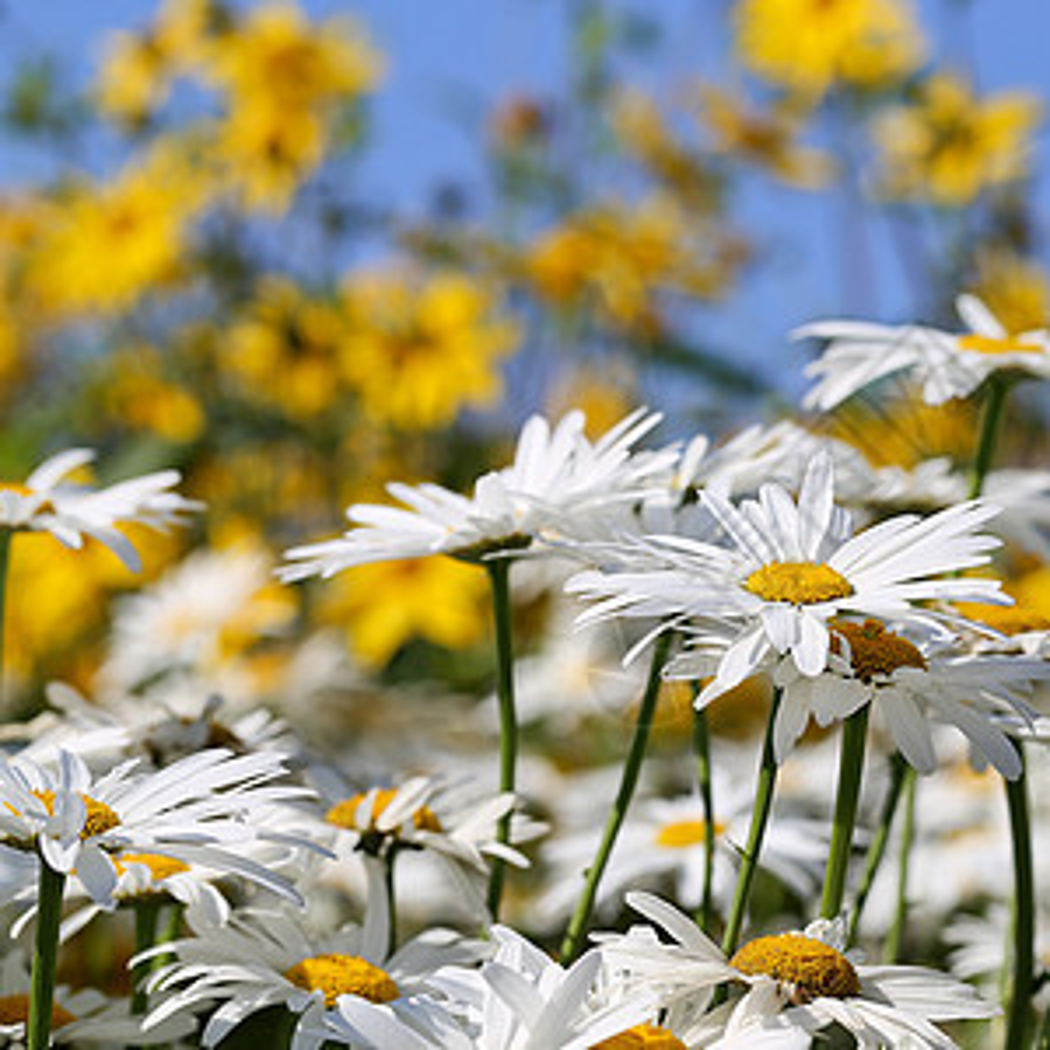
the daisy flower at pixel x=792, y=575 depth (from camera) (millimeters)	511
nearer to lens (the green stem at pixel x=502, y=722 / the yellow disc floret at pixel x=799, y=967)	yellow disc floret
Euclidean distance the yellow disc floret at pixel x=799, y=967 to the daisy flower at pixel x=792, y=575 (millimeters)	69
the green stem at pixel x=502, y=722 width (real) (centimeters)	0.3
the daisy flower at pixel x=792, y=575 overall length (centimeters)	7.4
